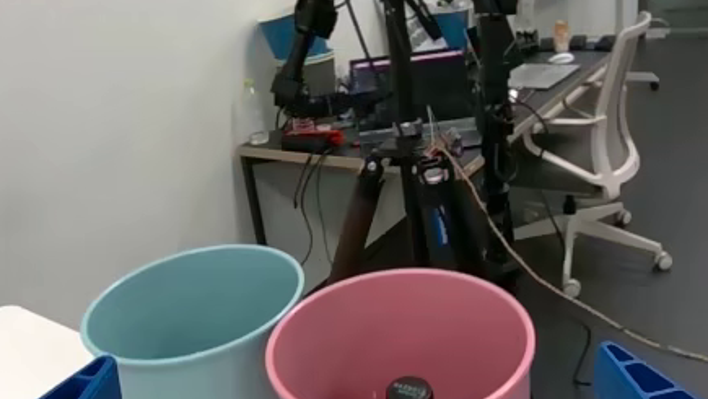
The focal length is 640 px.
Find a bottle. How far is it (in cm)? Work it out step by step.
Pixel: (253, 119)
Edge pixels: (244, 88), (259, 144)
Size in the image = sqrt((259 - 244)^2 + (144 - 88)^2) = 58 px
Real size ≈ 18.8 cm
Distance from the camera = focal length * real size / size in the image = 640 * 18.8 / 58 = 207.4 cm
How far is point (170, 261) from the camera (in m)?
0.540
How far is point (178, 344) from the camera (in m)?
0.554
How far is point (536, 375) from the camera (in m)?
1.895
